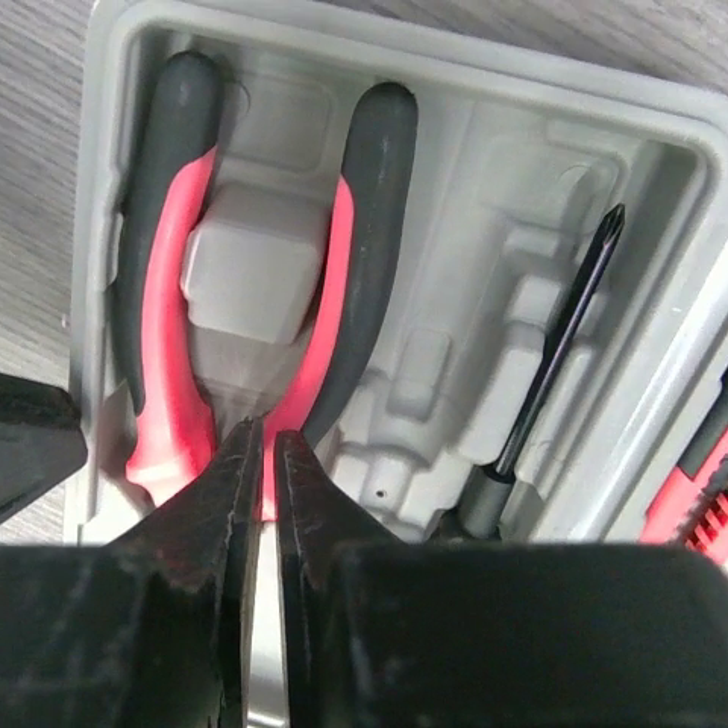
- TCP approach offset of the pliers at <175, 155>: 3 cm
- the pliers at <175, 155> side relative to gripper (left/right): left
